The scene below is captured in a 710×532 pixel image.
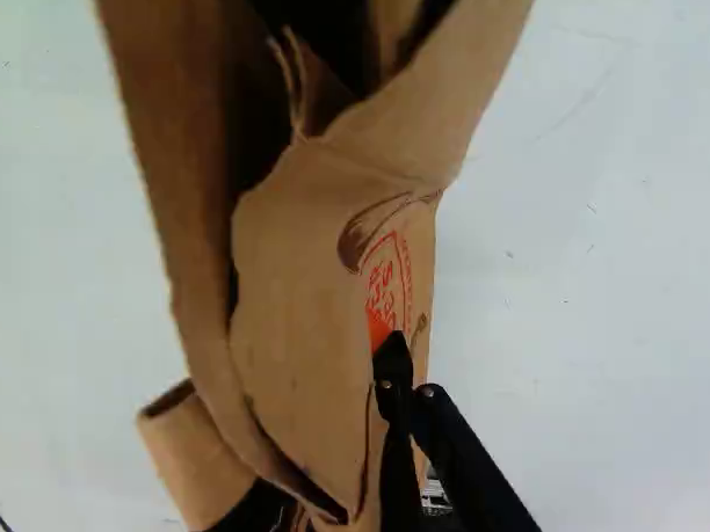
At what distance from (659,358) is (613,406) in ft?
0.458

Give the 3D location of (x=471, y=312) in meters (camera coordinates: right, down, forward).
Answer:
(0.229, 0.091, 0.531)

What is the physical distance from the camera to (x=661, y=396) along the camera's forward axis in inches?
22.01

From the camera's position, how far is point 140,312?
55.8 cm

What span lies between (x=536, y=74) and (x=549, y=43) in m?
0.045

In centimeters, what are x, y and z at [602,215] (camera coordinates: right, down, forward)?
(44.3, -9.1, 47.5)

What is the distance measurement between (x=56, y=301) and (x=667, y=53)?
1.184 meters

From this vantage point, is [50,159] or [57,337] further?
[57,337]

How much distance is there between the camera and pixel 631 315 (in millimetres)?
518

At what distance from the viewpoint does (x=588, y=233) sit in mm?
484

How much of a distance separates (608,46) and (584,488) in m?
0.939

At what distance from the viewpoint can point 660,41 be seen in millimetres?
403

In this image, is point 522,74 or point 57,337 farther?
point 57,337

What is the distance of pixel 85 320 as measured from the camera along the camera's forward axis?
1.867ft

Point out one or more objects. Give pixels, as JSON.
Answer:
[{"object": "bag", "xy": [303, 277]}]

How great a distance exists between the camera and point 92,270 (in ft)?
1.774

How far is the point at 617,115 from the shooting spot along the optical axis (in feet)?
1.426

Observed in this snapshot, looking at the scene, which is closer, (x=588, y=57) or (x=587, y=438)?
(x=588, y=57)
